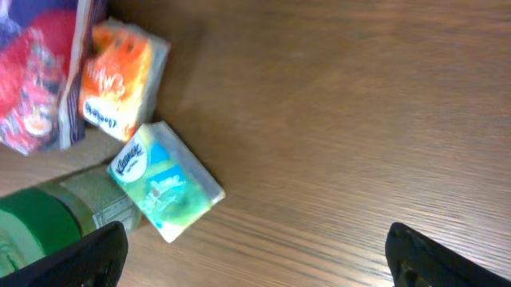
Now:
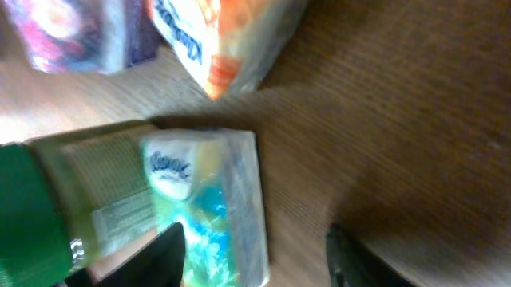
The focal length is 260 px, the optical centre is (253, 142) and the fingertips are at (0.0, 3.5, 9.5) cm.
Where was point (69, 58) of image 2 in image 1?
[43, 144]
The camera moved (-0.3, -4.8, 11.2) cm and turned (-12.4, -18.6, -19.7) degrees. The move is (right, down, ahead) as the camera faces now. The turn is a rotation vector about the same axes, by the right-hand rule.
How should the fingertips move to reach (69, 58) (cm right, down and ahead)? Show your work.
Match in image 1: (43, 144)
Lens distortion: small
Without the rotation = (43, 144) rotated by (12.4, 18.6, 19.7) degrees = (168, 43)
Shift in x = 168 - 69 = 99 px
Pixels from centre = 168 - 253 = -85 px
Depth = (focal length * move right - pixels from centre * move ahead) / shift = (260 * (-0.3) - (-85) * 11.2) / 99 = (-78 - (-952)) / 99 = 874 / 99 = 8.8 cm
Right of the camera = (x - centre x) * depth / focal length = (69 - 253) * 8.8 / 260 = -6.2 cm
Down from the camera = (y - centre y) * depth / focal length = (58 - 142) * 8.8 / 260 = -2.8 cm
From the fingertips = (right, down, depth) - fingertips = (-6.2, -2.8, 8.8) - (0.0, 3.5, 9.5) = (-6.2, -6.3, -0.7) cm
Between the fingers? no
